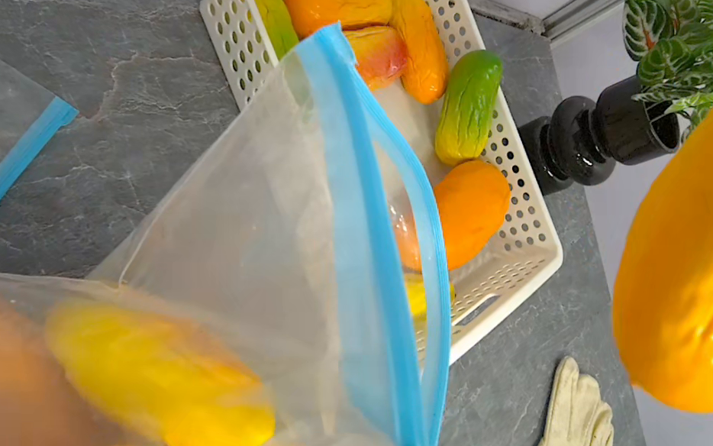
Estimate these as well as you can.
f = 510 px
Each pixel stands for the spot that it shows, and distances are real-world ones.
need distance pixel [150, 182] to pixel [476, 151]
30.0 cm
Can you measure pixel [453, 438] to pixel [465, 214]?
20.0 cm or so.
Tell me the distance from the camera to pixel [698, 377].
11.5 cm or so.
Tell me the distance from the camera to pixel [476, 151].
Pixel [476, 151] sits about 51.3 cm away.
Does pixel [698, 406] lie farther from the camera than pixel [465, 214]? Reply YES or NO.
NO.
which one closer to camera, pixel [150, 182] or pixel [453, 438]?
That's pixel [150, 182].
